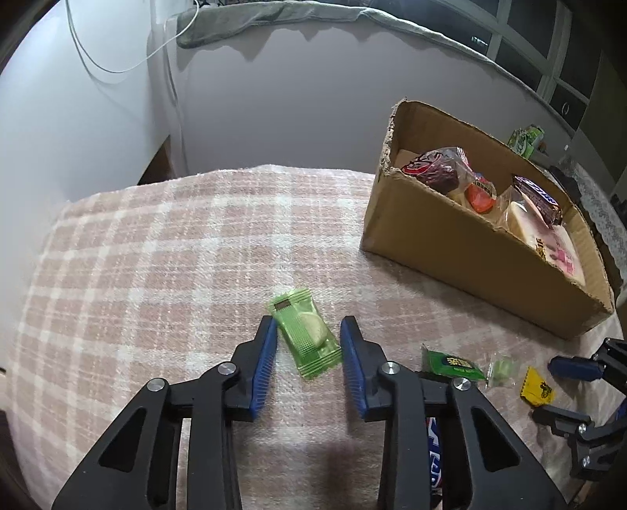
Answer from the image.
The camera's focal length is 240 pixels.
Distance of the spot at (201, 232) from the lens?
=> 15.5 cm
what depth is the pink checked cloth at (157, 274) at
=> 13.5 cm
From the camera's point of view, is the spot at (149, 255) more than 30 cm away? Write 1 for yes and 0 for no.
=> 0
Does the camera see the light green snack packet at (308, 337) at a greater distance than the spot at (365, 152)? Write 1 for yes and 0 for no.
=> 0
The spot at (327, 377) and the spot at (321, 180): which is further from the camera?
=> the spot at (321, 180)
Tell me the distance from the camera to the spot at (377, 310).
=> 13.5 cm
